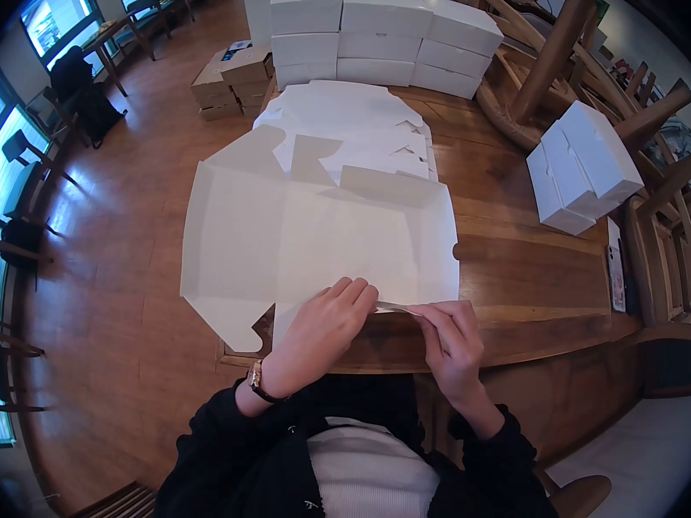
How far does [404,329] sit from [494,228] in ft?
0.772

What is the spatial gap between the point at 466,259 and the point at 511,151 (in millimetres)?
308

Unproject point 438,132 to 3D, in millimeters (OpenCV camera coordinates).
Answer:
(184, -251, 464)

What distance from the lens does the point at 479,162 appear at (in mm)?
450

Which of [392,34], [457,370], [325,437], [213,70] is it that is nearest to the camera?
[457,370]

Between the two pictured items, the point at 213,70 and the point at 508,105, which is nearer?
the point at 508,105

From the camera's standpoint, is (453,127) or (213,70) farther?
(213,70)

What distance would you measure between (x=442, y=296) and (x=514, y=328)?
17.1 centimetres

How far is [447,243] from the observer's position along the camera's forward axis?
0.308m

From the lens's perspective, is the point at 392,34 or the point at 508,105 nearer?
the point at 392,34

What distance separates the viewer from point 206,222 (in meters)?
0.281

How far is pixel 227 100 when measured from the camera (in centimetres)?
128.2

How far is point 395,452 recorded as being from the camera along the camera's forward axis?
11.47 inches

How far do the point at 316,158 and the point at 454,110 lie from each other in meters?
0.384

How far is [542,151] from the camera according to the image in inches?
15.72

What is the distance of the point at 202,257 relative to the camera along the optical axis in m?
0.278

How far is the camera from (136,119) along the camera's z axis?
150.4 cm

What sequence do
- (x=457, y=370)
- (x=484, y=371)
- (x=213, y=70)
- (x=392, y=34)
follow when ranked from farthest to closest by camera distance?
(x=213, y=70), (x=484, y=371), (x=392, y=34), (x=457, y=370)

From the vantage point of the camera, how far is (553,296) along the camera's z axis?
14.65 inches

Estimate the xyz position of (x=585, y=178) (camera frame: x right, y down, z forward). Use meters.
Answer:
(0.400, -0.137, 0.291)

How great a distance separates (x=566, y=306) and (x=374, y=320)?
14.92 inches

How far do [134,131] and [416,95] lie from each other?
218.6 cm

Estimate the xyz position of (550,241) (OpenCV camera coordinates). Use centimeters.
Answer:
(40.0, -3.6, 40.5)
